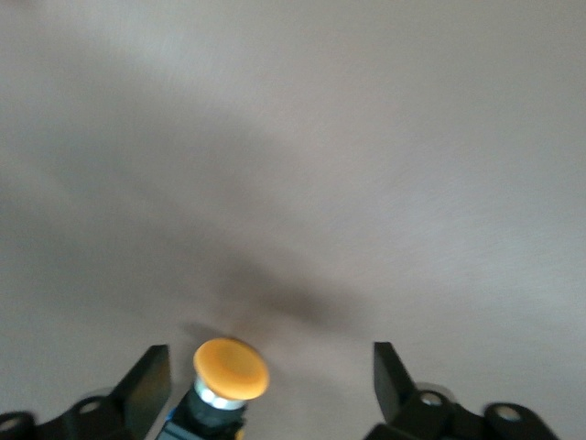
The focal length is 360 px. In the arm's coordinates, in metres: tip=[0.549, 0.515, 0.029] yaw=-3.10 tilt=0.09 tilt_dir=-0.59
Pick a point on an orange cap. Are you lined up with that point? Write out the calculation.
Orange cap: pixel (231, 367)
Going straight down, the gripper lands at: (279, 324)
Gap right in the image ≈ -0.023 m
Gap up in the image ≈ -0.014 m
Image right, in the arm's axes = (cos(yaw), sin(yaw)) = (cos(-3.10), sin(-3.10)) = (-0.999, -0.042)
Image up, in the arm's axes = (-sin(yaw), cos(yaw)) = (0.042, -0.999)
Move = gap right · image right + gap up · image up = -0.023 · (-0.999, -0.042) + (-0.014) · (0.042, -0.999) = (0.022, 0.015) m
Goal = tip + move = (0.549, 0.515) + (0.022, 0.015) = (0.571, 0.530) m
Distance to move = √(0.022² + 0.015²) = 0.027 m
Lined up (within 0.02 m)? 0.027 ≥ 0.02, so no
